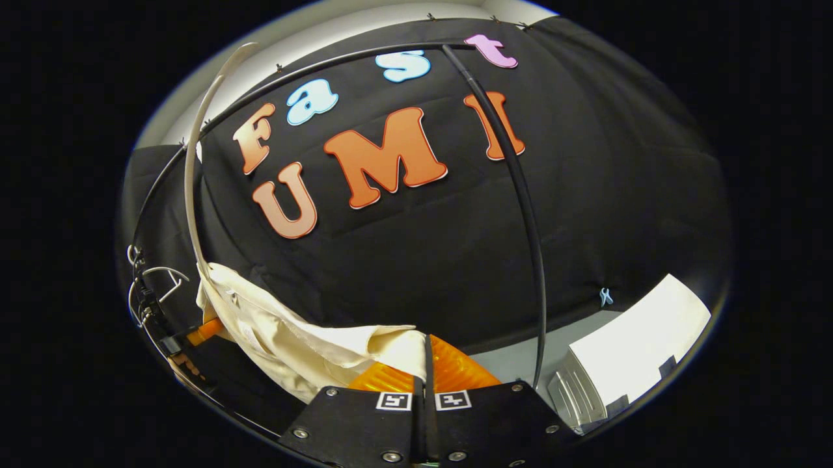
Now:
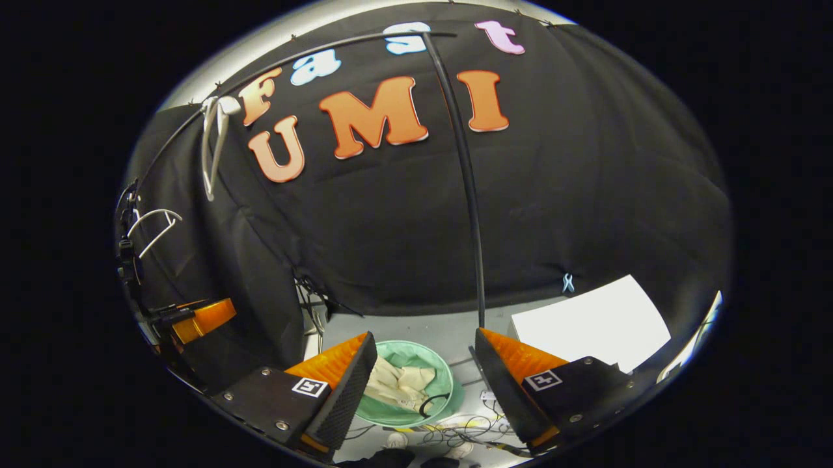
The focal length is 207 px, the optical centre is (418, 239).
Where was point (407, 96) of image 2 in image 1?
[418, 130]
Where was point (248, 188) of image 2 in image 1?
[260, 245]
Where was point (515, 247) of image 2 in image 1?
[551, 275]
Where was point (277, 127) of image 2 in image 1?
[281, 176]
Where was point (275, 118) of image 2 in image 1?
[277, 165]
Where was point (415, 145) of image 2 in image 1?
[435, 185]
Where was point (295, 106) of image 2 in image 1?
[297, 150]
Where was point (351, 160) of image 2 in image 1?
[369, 209]
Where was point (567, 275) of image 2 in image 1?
[604, 290]
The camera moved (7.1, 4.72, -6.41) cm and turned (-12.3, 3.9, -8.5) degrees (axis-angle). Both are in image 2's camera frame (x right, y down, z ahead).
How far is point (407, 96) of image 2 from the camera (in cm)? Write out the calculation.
In image 1: (418, 130)
Lens distortion: too large to triangulate
Estimated depth ~ 59.1 cm
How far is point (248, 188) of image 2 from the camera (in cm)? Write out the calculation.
In image 1: (260, 245)
Lens distortion: too large to triangulate
Estimated depth ~ 77.0 cm
